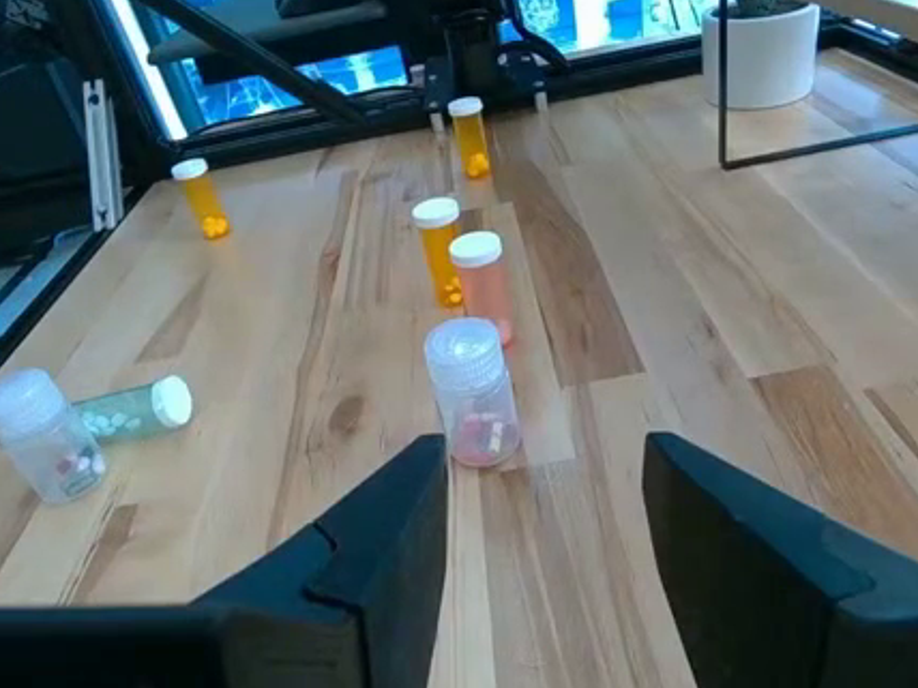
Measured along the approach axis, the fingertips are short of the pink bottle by twenty-four centimetres.
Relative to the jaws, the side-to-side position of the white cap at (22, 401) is twenty-two centimetres to the left.
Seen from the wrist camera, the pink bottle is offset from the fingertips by two centimetres to the left.
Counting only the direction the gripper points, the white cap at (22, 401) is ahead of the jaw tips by eighteen centimetres.
